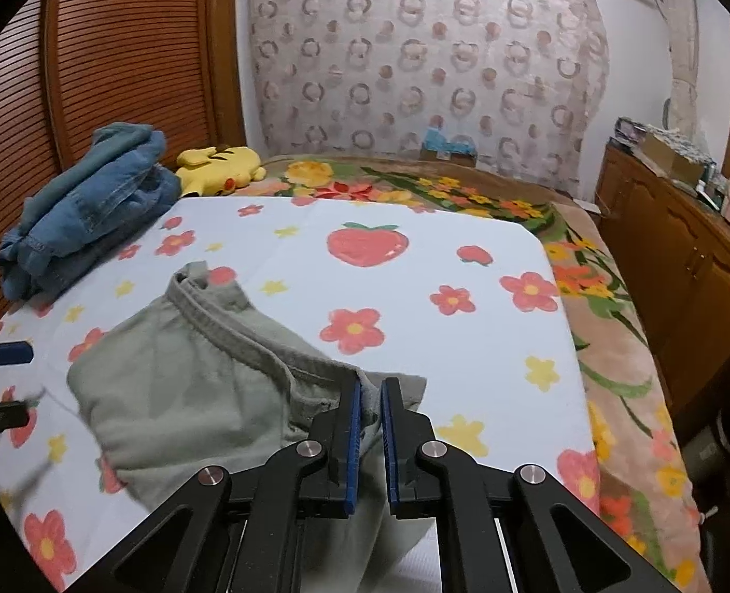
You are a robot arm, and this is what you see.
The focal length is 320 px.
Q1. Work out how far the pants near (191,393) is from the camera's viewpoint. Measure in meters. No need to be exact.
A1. Approximately 0.16 meters.

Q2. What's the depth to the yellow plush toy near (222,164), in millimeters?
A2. Approximately 1041 millimeters.

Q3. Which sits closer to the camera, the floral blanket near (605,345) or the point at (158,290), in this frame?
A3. The point at (158,290).

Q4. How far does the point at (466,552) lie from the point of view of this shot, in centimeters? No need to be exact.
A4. Approximately 4 centimeters.

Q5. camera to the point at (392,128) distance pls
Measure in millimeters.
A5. Approximately 1824 millimeters.

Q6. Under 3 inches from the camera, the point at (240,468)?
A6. No.

